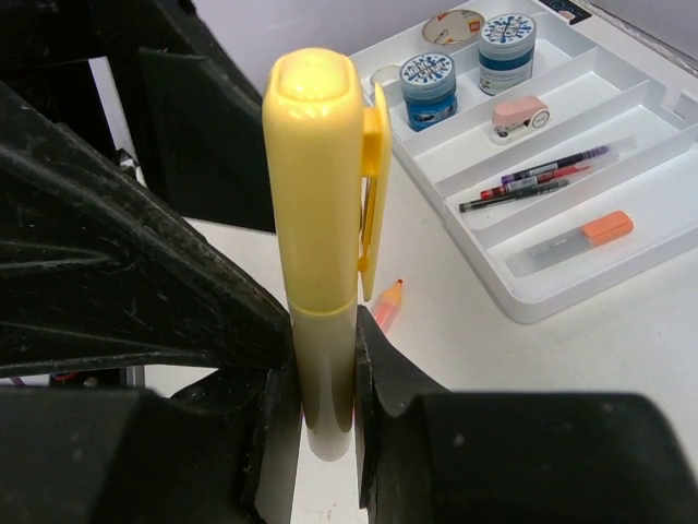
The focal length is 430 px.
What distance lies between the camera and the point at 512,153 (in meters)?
0.464

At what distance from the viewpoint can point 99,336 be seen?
0.089 metres

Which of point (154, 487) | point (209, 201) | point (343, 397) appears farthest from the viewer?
point (209, 201)

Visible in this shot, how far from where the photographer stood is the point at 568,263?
39.9 centimetres

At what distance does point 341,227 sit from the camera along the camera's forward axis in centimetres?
6.7

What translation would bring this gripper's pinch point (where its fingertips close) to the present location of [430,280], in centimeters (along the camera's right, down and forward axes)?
(8.8, -0.5, 28.2)

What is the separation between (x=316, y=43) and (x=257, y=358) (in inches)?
26.25

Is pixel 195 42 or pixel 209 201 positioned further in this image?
pixel 209 201

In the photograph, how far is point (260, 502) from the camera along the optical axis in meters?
0.068

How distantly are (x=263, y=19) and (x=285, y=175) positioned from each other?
25.47 inches

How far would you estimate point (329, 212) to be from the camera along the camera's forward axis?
0.064 metres

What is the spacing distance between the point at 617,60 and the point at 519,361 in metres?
0.372

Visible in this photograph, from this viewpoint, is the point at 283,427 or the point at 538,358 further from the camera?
the point at 538,358

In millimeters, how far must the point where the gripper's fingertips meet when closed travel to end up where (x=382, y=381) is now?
68

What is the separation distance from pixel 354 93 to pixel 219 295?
44 mm

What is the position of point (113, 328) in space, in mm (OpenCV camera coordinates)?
(-48, 12, 87)

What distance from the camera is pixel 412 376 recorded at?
0.283ft

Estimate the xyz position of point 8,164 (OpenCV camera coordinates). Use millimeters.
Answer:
(-54, -16, 67)

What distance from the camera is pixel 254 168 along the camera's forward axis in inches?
4.98

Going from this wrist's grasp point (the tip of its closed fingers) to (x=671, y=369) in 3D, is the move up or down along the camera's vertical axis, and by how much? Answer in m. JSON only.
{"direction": "down", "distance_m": 0.064}

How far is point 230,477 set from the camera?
0.186 feet

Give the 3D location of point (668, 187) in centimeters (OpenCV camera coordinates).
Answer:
(31.3, -8.0, 41.5)

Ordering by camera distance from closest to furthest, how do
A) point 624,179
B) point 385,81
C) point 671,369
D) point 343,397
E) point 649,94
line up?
point 343,397
point 671,369
point 624,179
point 649,94
point 385,81

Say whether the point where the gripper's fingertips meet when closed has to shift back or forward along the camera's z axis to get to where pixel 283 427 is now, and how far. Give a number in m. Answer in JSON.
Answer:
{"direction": "back", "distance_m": 0.068}

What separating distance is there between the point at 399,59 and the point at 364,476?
649 millimetres

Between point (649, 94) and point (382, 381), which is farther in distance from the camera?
point (649, 94)

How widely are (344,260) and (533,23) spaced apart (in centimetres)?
54.6
